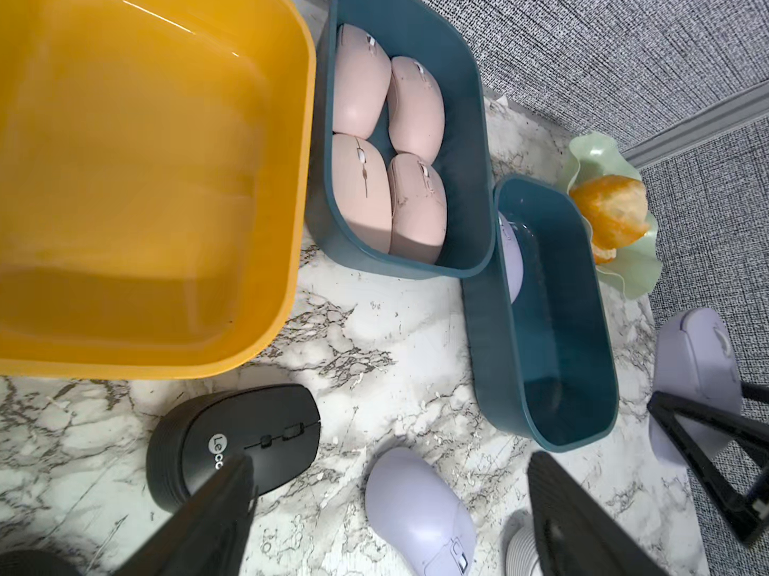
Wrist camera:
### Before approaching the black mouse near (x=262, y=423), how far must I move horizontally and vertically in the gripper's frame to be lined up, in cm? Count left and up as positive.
[7.0, -8.0]

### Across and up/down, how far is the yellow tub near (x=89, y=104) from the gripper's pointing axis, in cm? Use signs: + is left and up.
[17.7, 7.4]

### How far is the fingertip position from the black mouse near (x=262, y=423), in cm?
13.5

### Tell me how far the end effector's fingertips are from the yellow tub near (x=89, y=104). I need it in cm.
25.5

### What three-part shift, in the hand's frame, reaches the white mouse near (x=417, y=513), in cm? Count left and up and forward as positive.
[-2.3, -16.3, 8.3]

